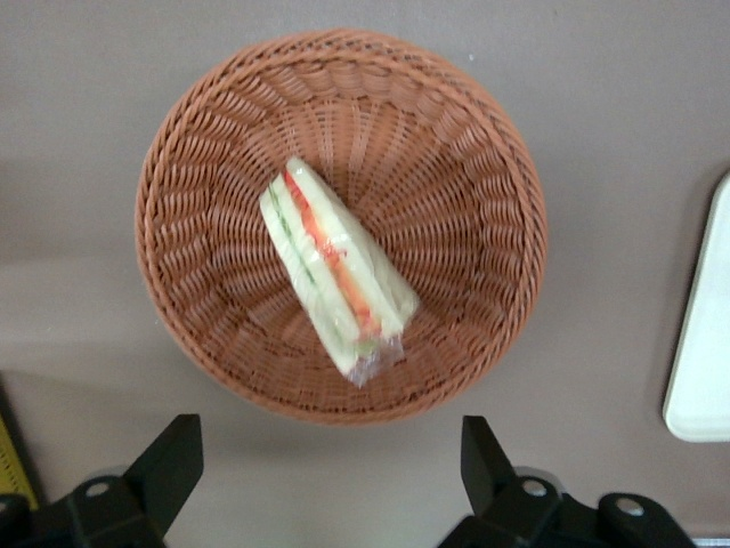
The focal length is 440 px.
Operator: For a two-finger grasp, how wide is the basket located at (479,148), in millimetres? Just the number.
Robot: 286
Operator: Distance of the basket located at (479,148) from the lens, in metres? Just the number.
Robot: 0.299
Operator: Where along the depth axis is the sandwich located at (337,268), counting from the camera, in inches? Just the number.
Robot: 10.7
